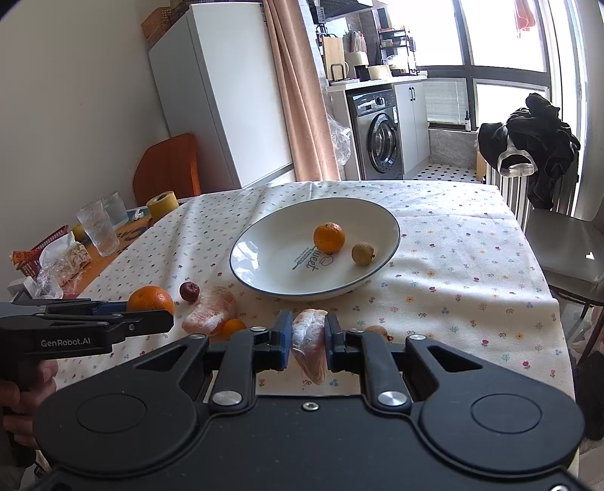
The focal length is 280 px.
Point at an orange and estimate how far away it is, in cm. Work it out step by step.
Location: (330, 237)
Opposite edges: (313, 238), (345, 238)
Span in the image = 345 − 313 = 32 px
True span ≈ 4.0 cm
Distance from the camera = focal length × true span / span in the image = 280 × 4.0 / 32 = 35.0 cm
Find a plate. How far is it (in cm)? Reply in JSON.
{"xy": [275, 258], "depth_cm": 37.4}
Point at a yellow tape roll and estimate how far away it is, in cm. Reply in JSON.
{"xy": [164, 203], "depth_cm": 62.8}
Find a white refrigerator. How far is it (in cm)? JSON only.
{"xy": [212, 65], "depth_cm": 89.7}
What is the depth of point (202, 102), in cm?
101.0
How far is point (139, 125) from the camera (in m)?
1.189
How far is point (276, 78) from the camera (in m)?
1.143
